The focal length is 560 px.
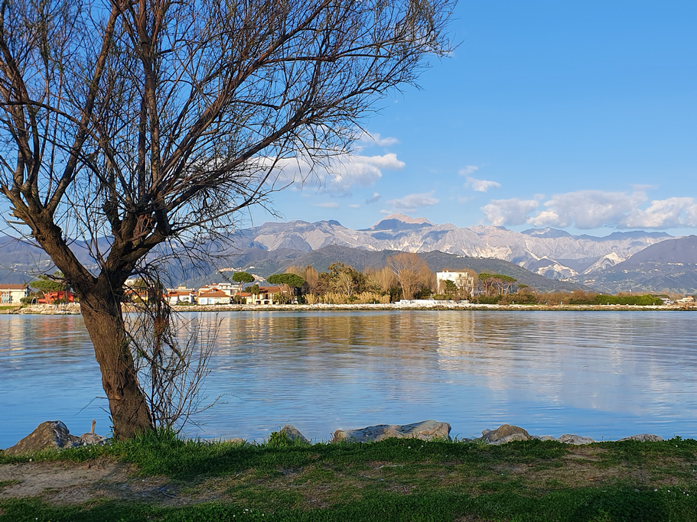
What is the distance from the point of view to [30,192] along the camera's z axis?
21.2 ft

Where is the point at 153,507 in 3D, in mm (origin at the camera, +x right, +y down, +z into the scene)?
(-1730, 2185, 4984)

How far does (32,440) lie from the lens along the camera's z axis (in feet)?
28.3

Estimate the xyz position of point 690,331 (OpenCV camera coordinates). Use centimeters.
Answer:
(2552, 525, 4194)

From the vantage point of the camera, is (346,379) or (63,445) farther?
(346,379)

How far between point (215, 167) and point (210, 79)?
1.03m

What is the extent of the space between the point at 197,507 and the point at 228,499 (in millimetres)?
541

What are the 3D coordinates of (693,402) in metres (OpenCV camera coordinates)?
(8.70, 3.57, 14.17)

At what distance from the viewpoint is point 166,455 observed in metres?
6.64

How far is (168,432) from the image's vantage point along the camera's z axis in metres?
7.40

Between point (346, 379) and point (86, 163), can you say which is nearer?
point (86, 163)

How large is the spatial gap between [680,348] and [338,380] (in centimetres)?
2006

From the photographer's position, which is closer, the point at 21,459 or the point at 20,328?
the point at 21,459

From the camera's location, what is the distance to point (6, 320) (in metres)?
62.0

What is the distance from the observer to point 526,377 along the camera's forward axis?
715 inches

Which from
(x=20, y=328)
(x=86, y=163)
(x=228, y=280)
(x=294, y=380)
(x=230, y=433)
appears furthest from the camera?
(x=20, y=328)

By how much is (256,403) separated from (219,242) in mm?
7736

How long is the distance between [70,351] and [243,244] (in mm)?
22267

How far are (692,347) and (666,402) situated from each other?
56.1 ft

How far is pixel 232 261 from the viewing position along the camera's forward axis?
25.4ft

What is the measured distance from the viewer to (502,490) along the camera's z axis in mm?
5293

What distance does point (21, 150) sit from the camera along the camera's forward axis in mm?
6453

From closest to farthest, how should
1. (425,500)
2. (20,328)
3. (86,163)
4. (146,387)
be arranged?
(425,500) < (86,163) < (146,387) < (20,328)
